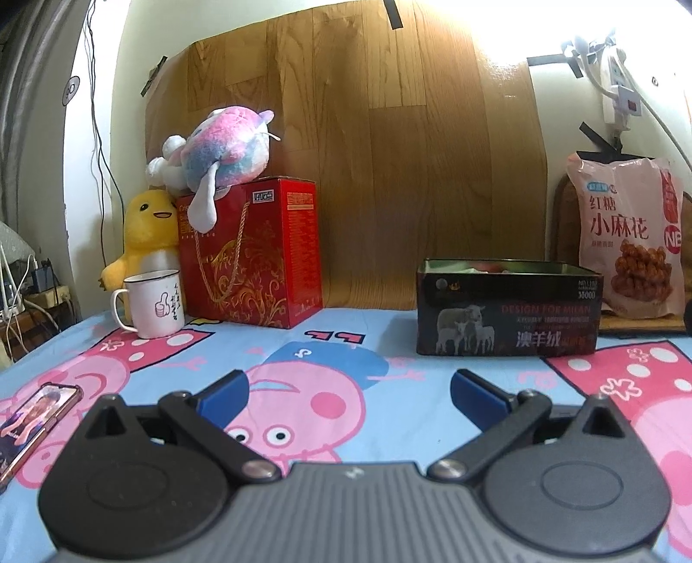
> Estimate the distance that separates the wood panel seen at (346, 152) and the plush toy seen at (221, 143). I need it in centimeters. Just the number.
19.7
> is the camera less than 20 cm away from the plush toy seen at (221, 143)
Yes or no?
No
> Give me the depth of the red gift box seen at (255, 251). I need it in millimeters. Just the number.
417
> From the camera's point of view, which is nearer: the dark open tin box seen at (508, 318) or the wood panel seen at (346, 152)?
dark open tin box
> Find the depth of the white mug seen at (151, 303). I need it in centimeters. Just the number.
38.5
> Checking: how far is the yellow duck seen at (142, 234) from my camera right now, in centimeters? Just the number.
42.3
